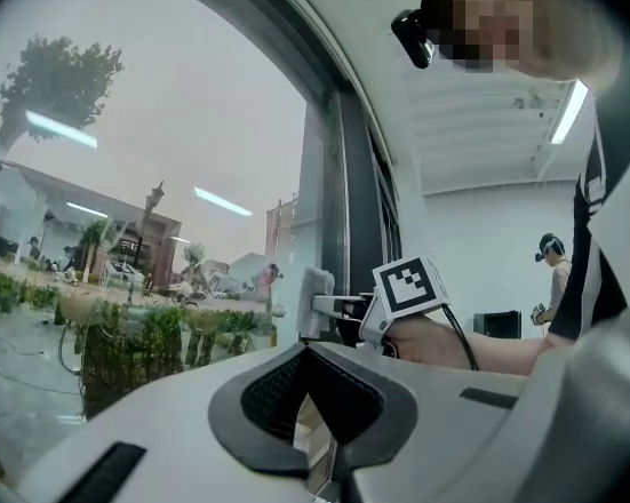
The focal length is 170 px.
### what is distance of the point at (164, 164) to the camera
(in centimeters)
Looks like 28.2 centimeters.

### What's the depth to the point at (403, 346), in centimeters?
About 18.6 centimeters.

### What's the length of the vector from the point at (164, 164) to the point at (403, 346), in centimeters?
Estimated: 54.9 centimeters.

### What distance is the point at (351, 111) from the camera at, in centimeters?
81.2 centimeters.

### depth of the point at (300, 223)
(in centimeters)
Depth: 63.6 centimeters.

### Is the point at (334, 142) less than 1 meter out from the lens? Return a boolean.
true

